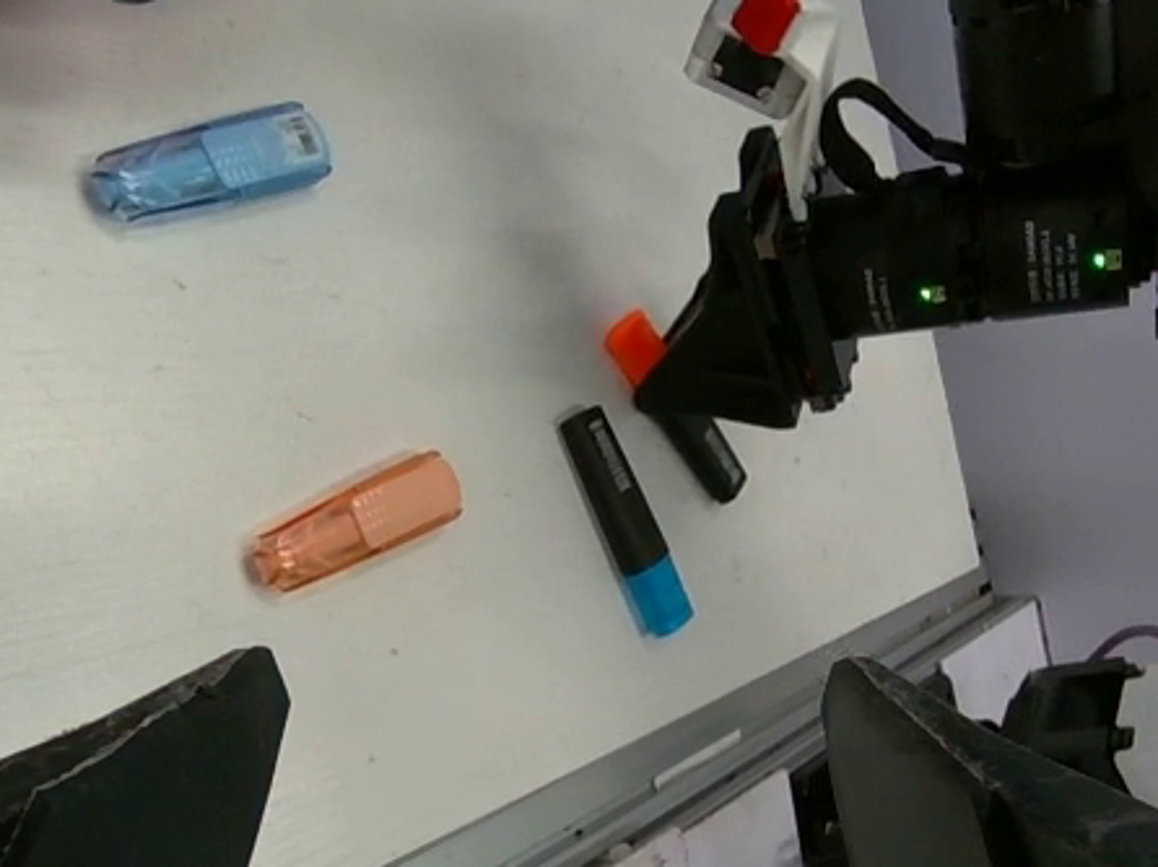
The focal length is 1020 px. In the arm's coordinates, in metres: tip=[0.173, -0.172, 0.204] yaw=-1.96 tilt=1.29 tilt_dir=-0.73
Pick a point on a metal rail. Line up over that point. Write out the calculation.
Metal rail: pixel (554, 824)
Going straight down, the gripper lands at: (38, 737)
Error right in the picture ≈ 0.202 m
Error up in the picture ≈ -0.022 m
Picture right, in the arm's axes = (cos(yaw), sin(yaw)) = (cos(-1.96), sin(-1.96)) = (-0.379, -0.925)
Picture up, in the arm's axes = (-sin(yaw), cos(yaw)) = (0.925, -0.379)
Move = error right × picture right + error up × picture up = 0.202 × (-0.379, -0.925) + (-0.022) × (0.925, -0.379) = (-0.097, -0.179) m
Goal = tip + move = (0.173, -0.172) + (-0.097, -0.179) = (0.076, -0.351) m
Length of the move = √((-0.097)² + (-0.179)²) = 0.204 m
Lined up to begin with (within 0.02 m)? 0.204 ≥ 0.02, so no
